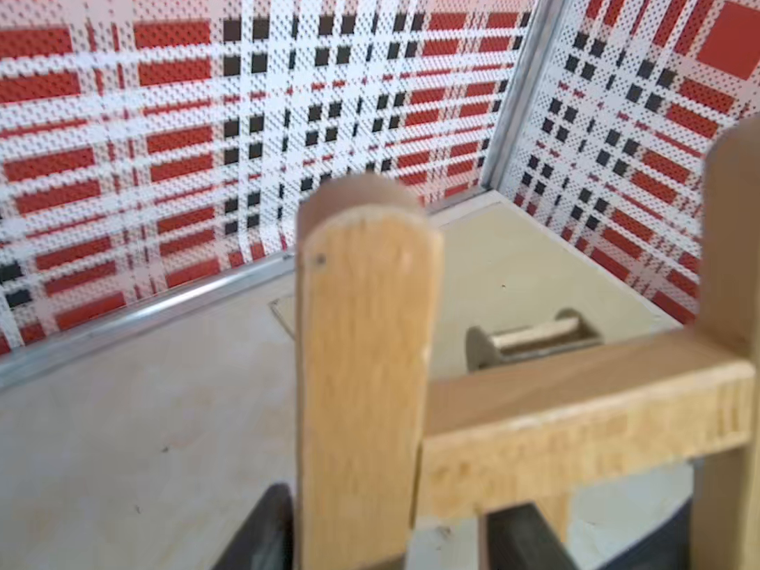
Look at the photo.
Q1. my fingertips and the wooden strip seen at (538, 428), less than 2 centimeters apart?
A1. no

